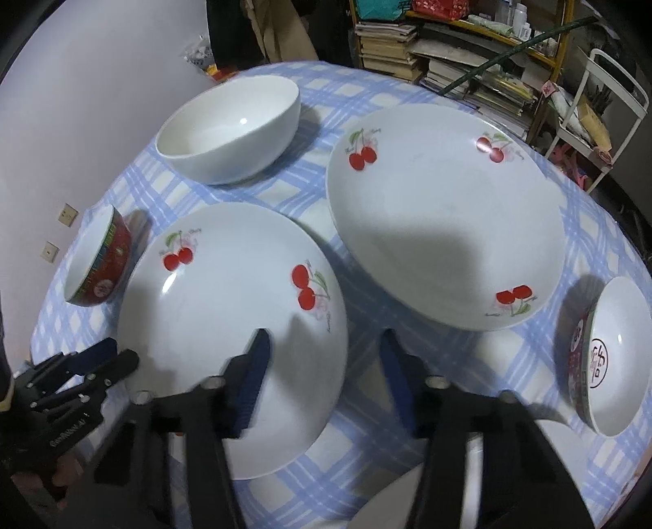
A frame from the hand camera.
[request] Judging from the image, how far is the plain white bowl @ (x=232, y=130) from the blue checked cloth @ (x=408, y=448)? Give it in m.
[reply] 0.314 m
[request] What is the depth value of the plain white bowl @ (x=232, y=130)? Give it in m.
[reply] 0.226 m
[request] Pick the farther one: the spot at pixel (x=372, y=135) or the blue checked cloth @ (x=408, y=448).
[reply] the spot at pixel (x=372, y=135)
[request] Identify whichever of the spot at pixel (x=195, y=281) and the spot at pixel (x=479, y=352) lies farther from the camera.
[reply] the spot at pixel (x=195, y=281)
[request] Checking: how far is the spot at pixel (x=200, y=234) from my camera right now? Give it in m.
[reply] 0.180 m
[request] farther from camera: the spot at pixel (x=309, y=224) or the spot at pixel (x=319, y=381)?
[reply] the spot at pixel (x=309, y=224)
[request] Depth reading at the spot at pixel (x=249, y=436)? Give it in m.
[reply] 0.128 m
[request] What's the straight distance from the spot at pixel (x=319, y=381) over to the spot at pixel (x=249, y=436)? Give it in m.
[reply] 0.061 m
